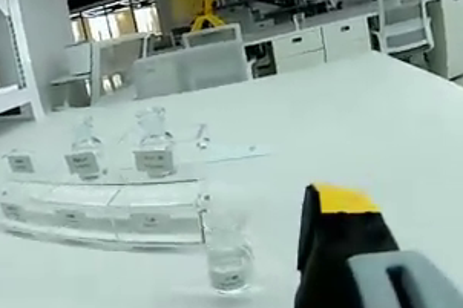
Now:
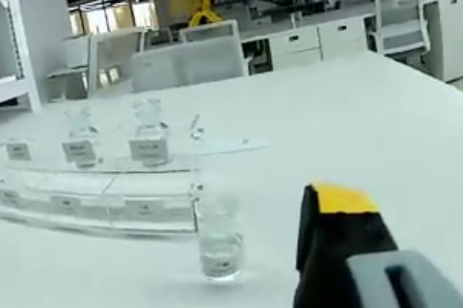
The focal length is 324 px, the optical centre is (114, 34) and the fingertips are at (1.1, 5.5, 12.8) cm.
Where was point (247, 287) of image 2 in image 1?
[256, 301]
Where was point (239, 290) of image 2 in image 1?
[248, 304]
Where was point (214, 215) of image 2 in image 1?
[222, 229]
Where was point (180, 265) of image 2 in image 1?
[187, 278]
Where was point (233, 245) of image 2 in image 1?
[242, 258]
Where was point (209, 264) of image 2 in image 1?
[218, 278]
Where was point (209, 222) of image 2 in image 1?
[217, 235]
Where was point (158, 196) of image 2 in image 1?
[164, 208]
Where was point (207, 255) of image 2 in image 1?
[216, 269]
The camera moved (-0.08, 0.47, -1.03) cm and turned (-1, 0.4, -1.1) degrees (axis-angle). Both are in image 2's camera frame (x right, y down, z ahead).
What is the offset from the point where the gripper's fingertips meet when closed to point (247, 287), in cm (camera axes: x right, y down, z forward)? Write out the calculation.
Match in image 1: (256, 301)
Lens distortion: too large to triangulate
Depth by eye: about 21.2 cm
Right of the camera: about 12.3 cm
Down from the camera: about 23.4 cm
From the fingertips = (right, down, depth) - fingertips = (12.3, 23.4, 21.2) - (1.1, 5.5, 12.8) = (11.2, 17.9, 8.4) cm
Between the fingers? no
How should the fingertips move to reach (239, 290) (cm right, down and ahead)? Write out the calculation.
Match in image 1: (248, 304)
Lens distortion: too large to triangulate
Depth by eye: about 21.1 cm
Right of the camera: about 11.5 cm
Down from the camera: about 23.5 cm
From the fingertips = (right, down, depth) - fingertips = (11.5, 23.5, 21.1) - (1.1, 5.5, 12.8) = (10.4, 18.0, 8.3) cm
Between the fingers? no
